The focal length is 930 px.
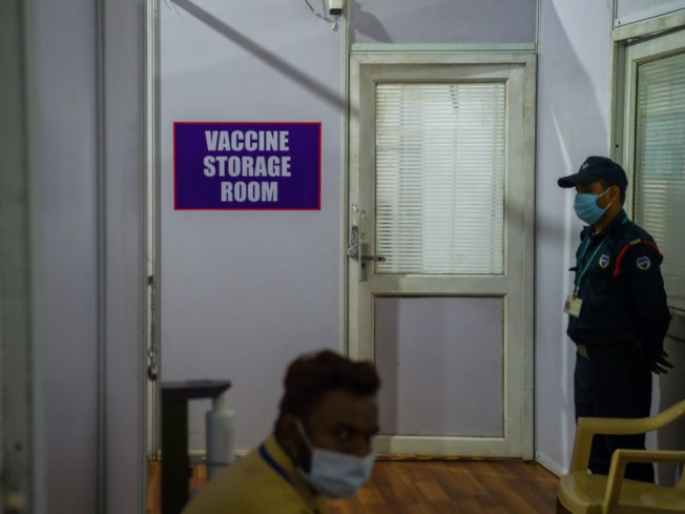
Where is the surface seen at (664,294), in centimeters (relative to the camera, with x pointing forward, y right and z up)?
(346, 120, -14)

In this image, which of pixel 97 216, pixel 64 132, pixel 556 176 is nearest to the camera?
pixel 64 132

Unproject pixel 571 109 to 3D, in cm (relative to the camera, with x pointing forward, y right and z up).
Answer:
(466, 115, 74)

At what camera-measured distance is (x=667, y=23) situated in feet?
12.1

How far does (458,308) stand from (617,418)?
5.68ft

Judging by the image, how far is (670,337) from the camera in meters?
3.68

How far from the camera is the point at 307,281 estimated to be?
16.7ft

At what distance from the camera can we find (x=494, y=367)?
16.9ft

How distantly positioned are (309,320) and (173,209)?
3.12ft

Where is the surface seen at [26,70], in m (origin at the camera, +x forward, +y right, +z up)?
(1.33, -0.45, 0.27)

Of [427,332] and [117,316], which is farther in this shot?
[427,332]

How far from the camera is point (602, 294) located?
3.62 m

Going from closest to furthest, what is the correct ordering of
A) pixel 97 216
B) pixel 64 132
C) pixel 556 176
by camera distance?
pixel 64 132, pixel 97 216, pixel 556 176

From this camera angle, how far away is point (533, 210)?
5092 millimetres

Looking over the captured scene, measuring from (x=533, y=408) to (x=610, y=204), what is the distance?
175 cm

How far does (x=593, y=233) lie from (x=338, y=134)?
1730 millimetres

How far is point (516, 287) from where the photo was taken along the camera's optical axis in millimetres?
5114

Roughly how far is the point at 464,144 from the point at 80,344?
3.43 metres

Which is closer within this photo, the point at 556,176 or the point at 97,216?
the point at 97,216

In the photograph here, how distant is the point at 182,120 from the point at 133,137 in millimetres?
2601

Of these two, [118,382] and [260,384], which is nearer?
[118,382]

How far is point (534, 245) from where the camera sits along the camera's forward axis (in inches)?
201

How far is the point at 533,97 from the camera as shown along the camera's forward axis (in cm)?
506
